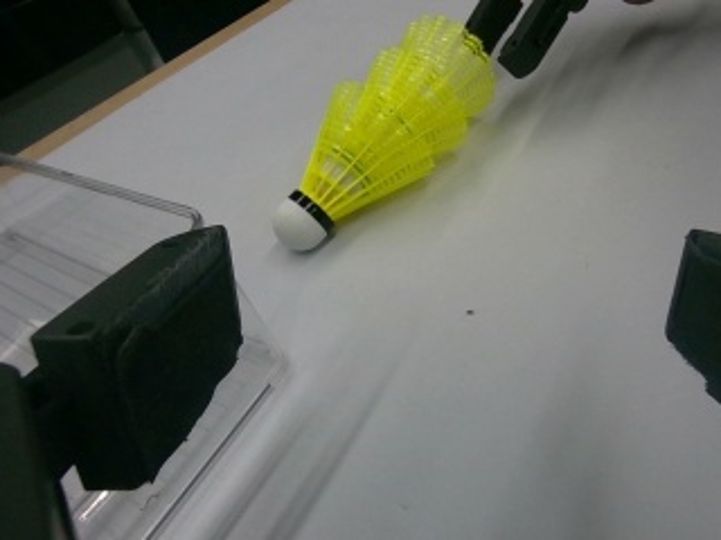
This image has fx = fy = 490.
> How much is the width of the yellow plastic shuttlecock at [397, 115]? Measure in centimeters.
Approx. 6.1 centimeters.
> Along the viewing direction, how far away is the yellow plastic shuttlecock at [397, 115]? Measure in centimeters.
Approx. 24.5 centimeters.
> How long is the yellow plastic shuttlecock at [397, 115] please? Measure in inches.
Approx. 5.8 inches.
